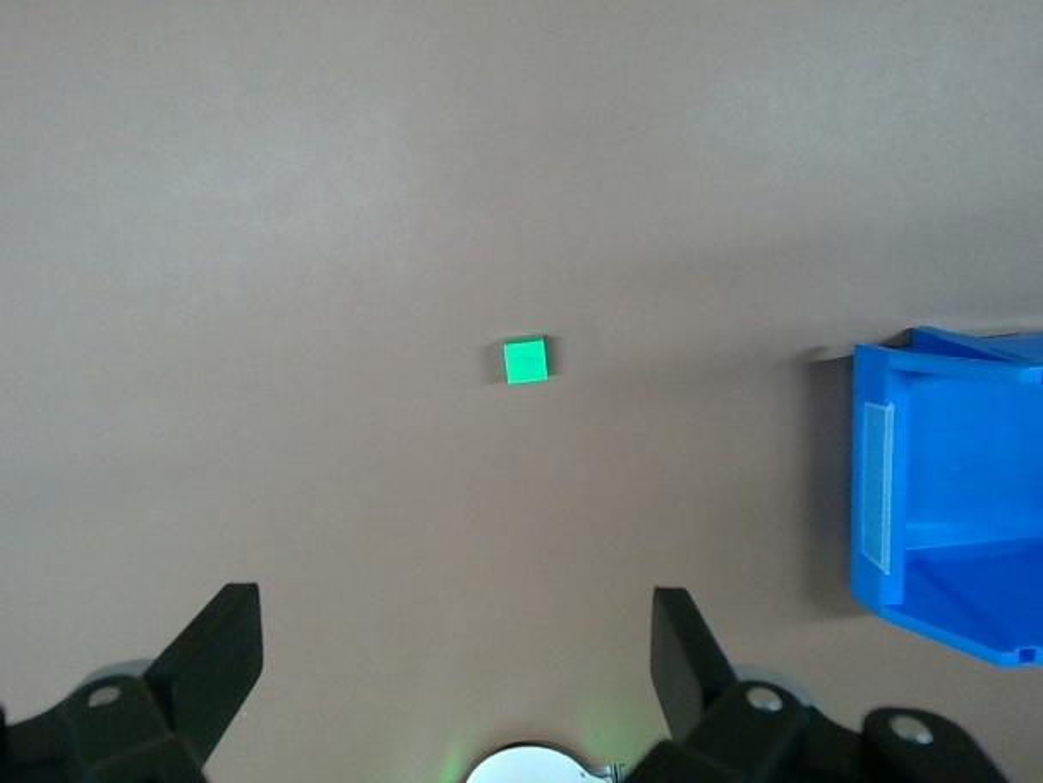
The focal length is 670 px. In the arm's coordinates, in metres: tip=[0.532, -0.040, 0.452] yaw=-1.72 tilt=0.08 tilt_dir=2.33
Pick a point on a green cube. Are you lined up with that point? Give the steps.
Green cube: pixel (525, 352)
Spot straight below the gripper: (510, 376)
Gap right in the image: about 0.014 m
Gap up in the image: about 0.021 m
Image right, in the arm's axes = (cos(yaw), sin(yaw)) = (cos(-1.72), sin(-1.72)) = (-0.149, -0.989)
Image up, in the arm's axes = (-sin(yaw), cos(yaw)) = (0.989, -0.149)
Move = gap right * image right + gap up * image up = 0.014 * (-0.149, -0.989) + 0.021 * (0.989, -0.149) = (0.019, -0.017) m
New position = tip + move = (0.532, -0.040) + (0.019, -0.017) = (0.551, -0.057) m
Length of the move = sqrt(0.019^2 + (-0.017)^2) = 0.025 m
Lined up (within 0.02 m)? 0.025 >= 0.02, so no
